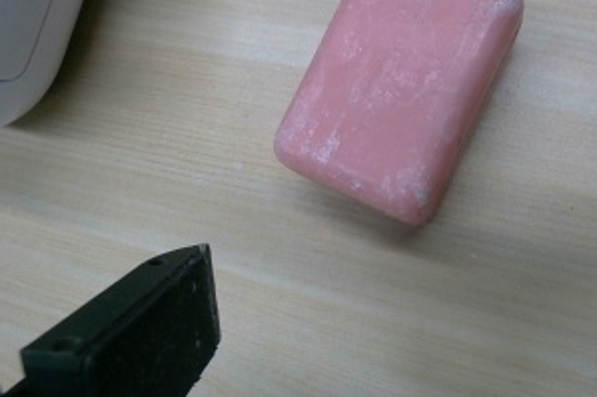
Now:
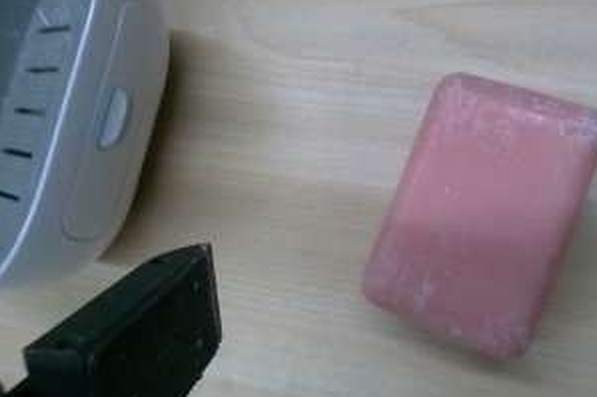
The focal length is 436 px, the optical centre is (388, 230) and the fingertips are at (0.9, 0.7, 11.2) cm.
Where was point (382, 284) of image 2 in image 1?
[290, 138]
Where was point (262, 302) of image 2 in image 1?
[188, 176]
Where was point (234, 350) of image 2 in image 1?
[158, 222]
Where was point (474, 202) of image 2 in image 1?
[385, 61]
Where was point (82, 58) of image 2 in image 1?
out of view
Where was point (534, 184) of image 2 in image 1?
[444, 46]
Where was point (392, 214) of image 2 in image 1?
[308, 73]
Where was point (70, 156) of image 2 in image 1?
out of view
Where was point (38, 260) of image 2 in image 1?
out of view
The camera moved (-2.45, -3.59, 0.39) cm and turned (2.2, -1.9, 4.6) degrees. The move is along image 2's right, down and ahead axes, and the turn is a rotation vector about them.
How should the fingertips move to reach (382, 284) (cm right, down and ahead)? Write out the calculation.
Match in image 1: (290, 138)
Lens distortion: small
Without the rotation = (290, 138) rotated by (-2.2, 1.9, -4.6) degrees = (299, 163)
Parallax in y = 163 − 284 = -121 px
Pixels from centre = 163 − 230 = -67 px
Depth = (focal length × move down − pixels from centre × move ahead) ÷ parallax = (436 × (-3.59) − (-67) × 0.39) ÷ (-121) = (-1565.24 − (-26.13)) ÷ (-121) = -1539.11 ÷ (-121) = 12.7 cm
Right of the camera = (x − centre x) × depth ÷ focal length = (382 − 388) × 12.7 ÷ 436 = -0.2 cm
Down from the camera = (y − centre y) × depth ÷ focal length = (284 − 230) × 12.7 ÷ 436 = 1.6 cm
Offset = (right, down, depth) − fingertips = (-0.2, 1.6, 12.7) − (0.9, 0.7, 11.2) = (-1.1, 0.9, 1.5) cm
If I closed now, would that point be between the fingertips? maybe
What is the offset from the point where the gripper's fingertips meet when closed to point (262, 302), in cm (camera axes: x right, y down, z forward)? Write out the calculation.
Match in image 1: (188, 176)
Lens distortion: small
Without the rotation = (188, 176) rotated by (-2.2, 1.9, -4.6) degrees = (203, 209)
Parallax in y = 209 − 302 = -93 px
Pixels from centre = 209 − 230 = -21 px
Depth = (focal length × move down − pixels from centre × move ahead) ÷ parallax = (436 × (-3.59) − (-21) × 0.39) ÷ (-93) = (-1565.24 − (-8.19)) ÷ (-93) = -1557.05 ÷ (-93) = 16.7 cm
Right of the camera = (x − centre x) × depth ÷ focal length = (262 − 388) × 16.7 ÷ 436 = -4.8 cm
Down from the camera = (y − centre y) × depth ÷ focal length = (302 − 230) × 16.7 ÷ 436 = 2.8 cm
Offset = (right, down, depth) − fingertips = (-4.8, 2.8, 16.7) − (0.9, 0.7, 11.2) = (-5.7, 2.1, 5.5) cm
If I closed now, would that point be between the fingertips? no
